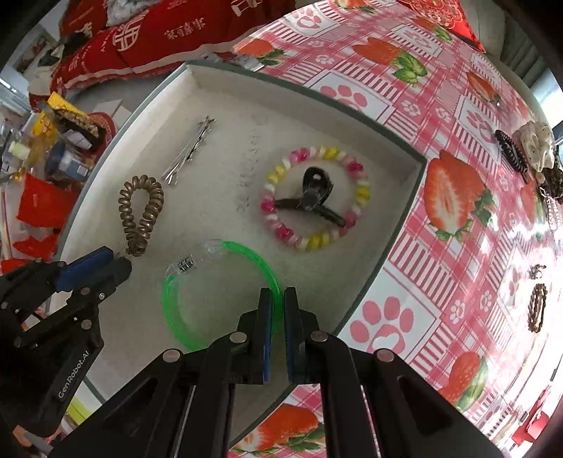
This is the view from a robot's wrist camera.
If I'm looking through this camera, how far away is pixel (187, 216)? 14 cm
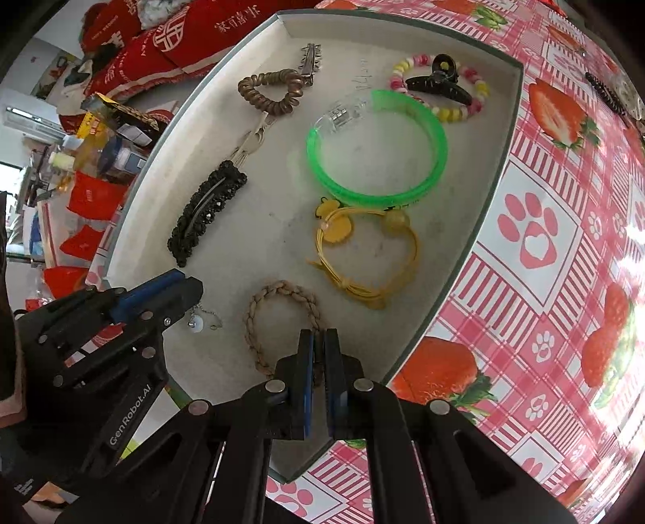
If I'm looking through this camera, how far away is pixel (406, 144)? 12 cm
